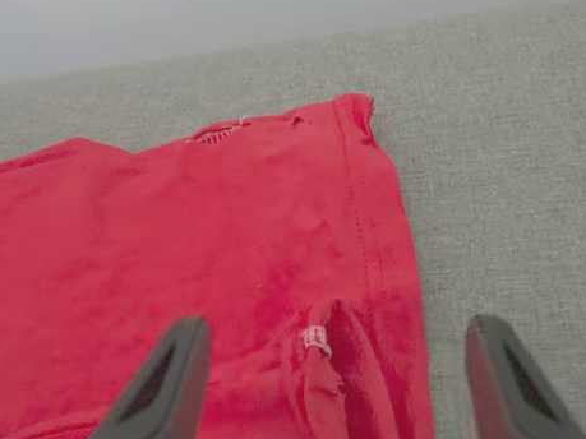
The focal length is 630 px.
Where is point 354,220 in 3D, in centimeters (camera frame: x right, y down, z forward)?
(2.3, 0.1, 23.7)

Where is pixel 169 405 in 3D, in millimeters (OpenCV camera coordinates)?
(-17, 25, 86)

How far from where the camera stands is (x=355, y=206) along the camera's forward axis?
0.241m

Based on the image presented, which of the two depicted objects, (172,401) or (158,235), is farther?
(158,235)

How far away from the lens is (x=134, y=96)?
1.139 ft

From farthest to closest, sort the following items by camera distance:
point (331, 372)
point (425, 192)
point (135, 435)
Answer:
1. point (425, 192)
2. point (331, 372)
3. point (135, 435)

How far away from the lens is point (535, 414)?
83mm

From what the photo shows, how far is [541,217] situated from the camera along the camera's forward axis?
238 mm

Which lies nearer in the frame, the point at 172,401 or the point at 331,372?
the point at 172,401

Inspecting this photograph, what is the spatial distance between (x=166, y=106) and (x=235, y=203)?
98 millimetres

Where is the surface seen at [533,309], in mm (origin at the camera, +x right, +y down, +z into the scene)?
(83, 31, 213)

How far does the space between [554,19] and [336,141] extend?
153 millimetres

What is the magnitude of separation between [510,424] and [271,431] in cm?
12.1

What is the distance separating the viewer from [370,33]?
346 mm

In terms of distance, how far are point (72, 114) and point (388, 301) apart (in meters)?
0.219

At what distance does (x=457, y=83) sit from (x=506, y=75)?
0.024 metres

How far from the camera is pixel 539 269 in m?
0.223

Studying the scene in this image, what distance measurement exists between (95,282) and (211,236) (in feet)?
0.161

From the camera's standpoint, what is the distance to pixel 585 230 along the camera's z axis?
0.756ft

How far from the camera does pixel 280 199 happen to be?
0.830 feet

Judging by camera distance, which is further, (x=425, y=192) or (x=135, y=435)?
(x=425, y=192)

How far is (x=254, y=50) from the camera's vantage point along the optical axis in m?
0.357

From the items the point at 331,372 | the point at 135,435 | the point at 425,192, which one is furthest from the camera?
the point at 425,192
